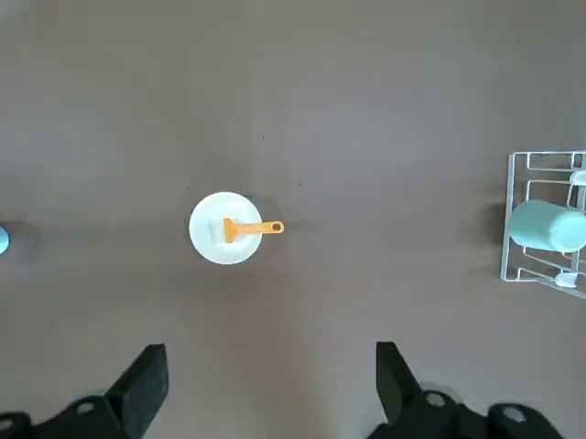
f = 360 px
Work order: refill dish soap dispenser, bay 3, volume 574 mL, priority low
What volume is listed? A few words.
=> 574 mL
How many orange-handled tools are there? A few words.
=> Just one
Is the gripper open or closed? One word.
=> Open
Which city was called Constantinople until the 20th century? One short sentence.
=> Istanbul was formerly called Constantinople.
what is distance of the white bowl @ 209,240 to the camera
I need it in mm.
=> Around 603 millimeters
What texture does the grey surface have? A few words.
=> Smooth with a slight sheen
